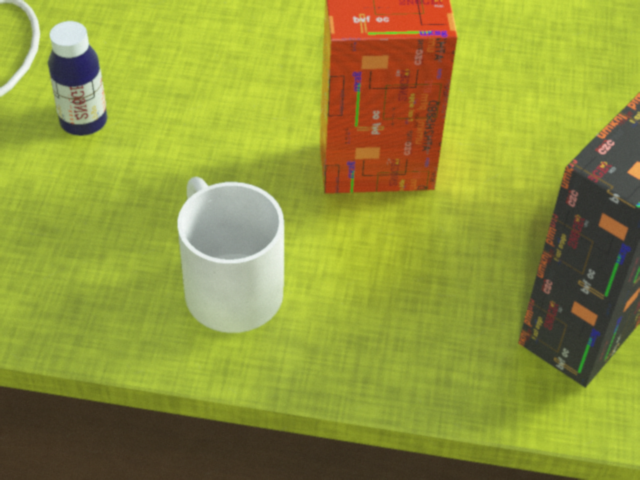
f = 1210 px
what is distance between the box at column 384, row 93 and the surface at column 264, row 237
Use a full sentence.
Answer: The straight-line distance between the box at column 384, row 93 and the surface at column 264, row 237 is 14.7 cm.
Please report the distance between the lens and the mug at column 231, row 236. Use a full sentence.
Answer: The scene depth at the mug at column 231, row 236 is 97.2 cm.
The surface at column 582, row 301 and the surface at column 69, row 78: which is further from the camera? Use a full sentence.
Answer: Checking the surface at column 582, row 301 against the surface at column 69, row 78, the farther from the camera turns out to be the surface at column 69, row 78.
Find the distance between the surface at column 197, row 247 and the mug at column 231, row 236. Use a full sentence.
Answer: distance from the surface at column 197, row 247 to the mug at column 231, row 236 is roughly 3.0 cm
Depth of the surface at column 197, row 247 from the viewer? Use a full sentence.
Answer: The camera is separated from the surface at column 197, row 247 by 96.0 cm.
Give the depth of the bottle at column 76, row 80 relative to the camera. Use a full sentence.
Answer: By my estimate, the bottle at column 76, row 80 is 102.3 cm from the camera.
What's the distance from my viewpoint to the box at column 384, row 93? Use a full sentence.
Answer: The scene depth at the box at column 384, row 93 is 95.0 cm.
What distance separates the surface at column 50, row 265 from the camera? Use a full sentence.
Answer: The distance between the lens and the surface at column 50, row 265 is 98.3 cm.
